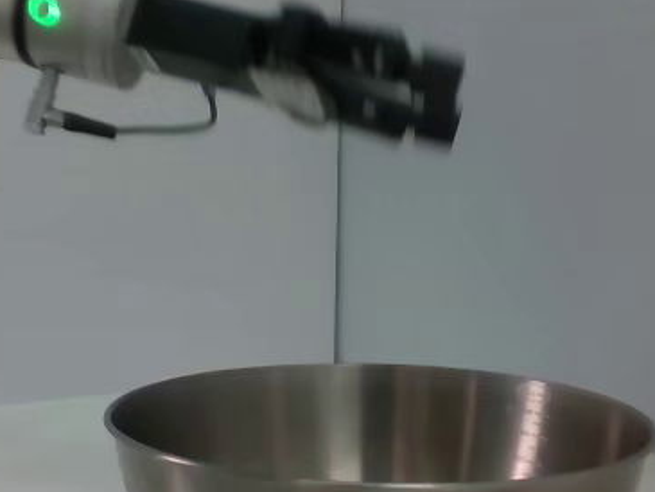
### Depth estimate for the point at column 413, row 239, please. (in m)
Depth: 0.92 metres.

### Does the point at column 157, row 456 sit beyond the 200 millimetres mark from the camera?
yes

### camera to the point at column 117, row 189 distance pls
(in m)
0.89 metres.

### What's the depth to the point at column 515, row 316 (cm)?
Approximately 83 centimetres.

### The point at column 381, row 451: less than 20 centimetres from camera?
no

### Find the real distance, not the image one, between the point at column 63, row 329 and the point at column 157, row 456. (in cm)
About 52 centimetres apart.

